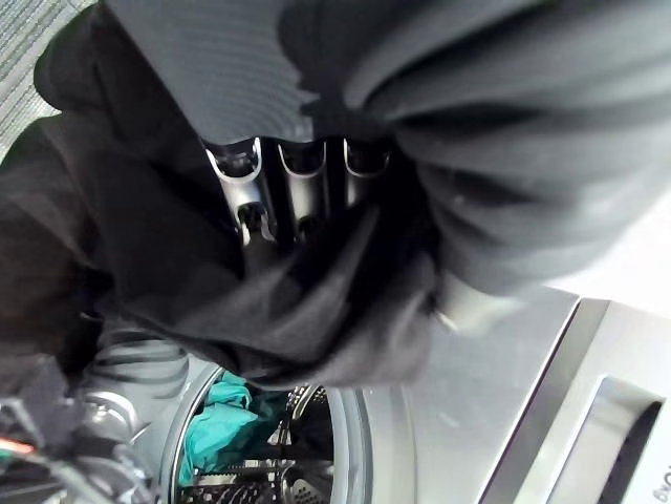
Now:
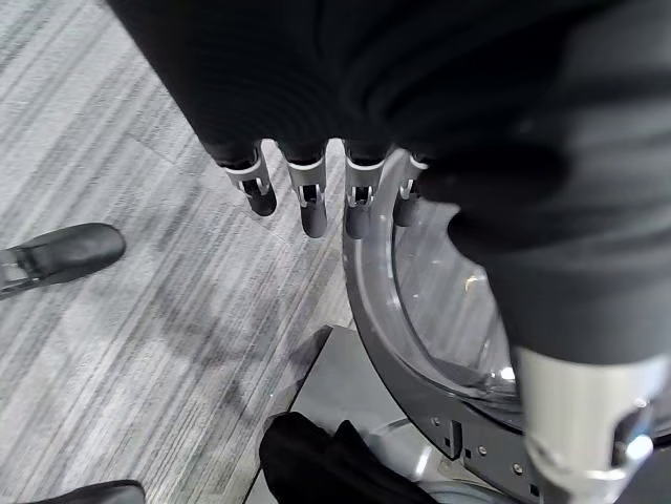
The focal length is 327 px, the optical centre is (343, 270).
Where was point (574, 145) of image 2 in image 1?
moved
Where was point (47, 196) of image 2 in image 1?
out of view
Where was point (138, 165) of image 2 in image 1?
out of view
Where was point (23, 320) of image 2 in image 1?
out of view
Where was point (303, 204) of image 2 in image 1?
moved
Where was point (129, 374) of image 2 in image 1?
out of view
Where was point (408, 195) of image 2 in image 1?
moved
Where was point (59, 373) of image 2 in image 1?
out of view
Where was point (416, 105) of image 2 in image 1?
on the gripper
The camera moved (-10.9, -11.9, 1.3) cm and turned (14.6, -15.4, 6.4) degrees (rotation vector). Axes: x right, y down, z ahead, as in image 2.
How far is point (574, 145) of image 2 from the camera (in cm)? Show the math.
In image 1: it moved, so can't triangulate
Depth ≈ 4.7 cm
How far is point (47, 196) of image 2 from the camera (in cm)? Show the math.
In image 1: out of view, so can't triangulate
Depth ≈ 41.4 cm
